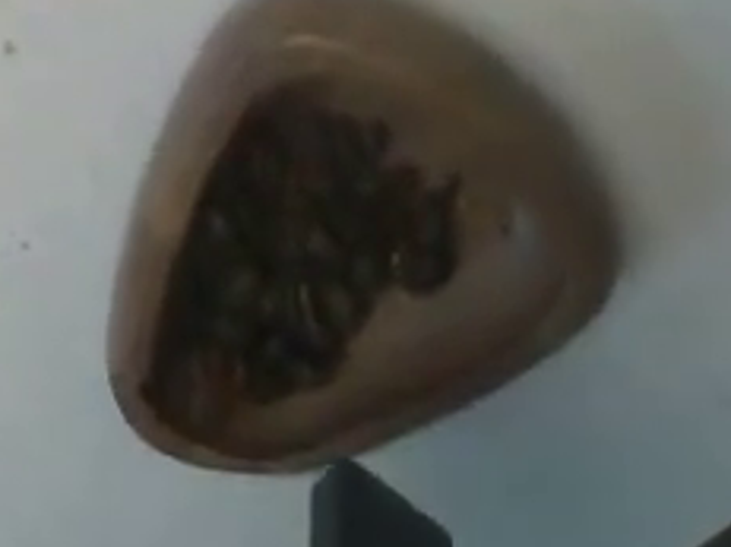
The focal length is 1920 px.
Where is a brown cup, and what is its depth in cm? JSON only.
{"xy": [359, 49], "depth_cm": 29.8}
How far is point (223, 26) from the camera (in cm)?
31.3
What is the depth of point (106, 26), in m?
0.315
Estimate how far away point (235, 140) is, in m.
0.312
